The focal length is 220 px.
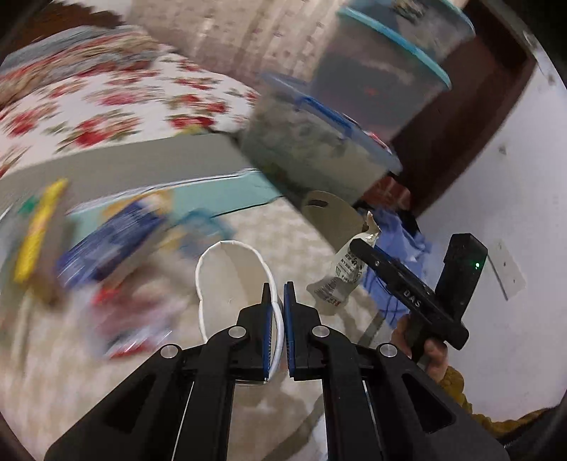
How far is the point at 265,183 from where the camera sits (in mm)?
426

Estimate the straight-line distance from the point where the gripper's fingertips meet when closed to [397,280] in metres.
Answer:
0.124

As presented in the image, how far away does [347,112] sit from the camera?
1.681ft

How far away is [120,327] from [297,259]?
260 millimetres

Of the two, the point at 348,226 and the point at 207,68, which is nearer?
the point at 348,226

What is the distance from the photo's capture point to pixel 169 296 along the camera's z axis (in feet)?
0.659

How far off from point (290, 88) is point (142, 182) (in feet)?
1.326

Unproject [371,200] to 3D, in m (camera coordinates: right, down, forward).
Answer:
(0.549, -0.221, 1.187)

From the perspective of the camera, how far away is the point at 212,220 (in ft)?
0.834

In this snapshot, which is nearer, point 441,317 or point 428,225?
point 441,317

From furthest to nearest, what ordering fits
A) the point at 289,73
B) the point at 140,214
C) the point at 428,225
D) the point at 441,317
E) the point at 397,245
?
the point at 428,225 → the point at 289,73 → the point at 397,245 → the point at 140,214 → the point at 441,317

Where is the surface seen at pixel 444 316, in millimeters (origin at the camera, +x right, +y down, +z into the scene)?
(150, 71, 144)

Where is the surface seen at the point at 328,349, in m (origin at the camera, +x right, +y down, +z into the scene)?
(0.017, 0.037, 0.065)

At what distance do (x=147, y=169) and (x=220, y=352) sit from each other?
348 mm

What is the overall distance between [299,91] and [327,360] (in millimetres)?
552

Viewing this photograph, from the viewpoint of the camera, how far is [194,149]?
398 millimetres

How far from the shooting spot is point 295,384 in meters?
0.199

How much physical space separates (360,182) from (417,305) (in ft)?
1.510

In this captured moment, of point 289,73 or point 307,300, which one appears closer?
point 307,300

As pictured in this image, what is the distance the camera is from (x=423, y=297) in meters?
0.158

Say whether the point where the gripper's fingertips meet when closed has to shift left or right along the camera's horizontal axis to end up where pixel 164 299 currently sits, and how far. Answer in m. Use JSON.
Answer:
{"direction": "left", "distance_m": 0.117}

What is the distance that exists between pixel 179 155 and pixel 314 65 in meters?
0.992

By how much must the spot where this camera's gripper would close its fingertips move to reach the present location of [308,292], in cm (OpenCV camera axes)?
(4.3, 4.2, 17.0)

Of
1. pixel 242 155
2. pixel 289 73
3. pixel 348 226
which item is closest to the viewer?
pixel 242 155

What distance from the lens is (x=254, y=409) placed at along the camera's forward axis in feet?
0.538

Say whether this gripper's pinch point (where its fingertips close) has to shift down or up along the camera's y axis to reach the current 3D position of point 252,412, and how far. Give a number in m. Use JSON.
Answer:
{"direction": "down", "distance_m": 0.135}

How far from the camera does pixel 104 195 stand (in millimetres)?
229
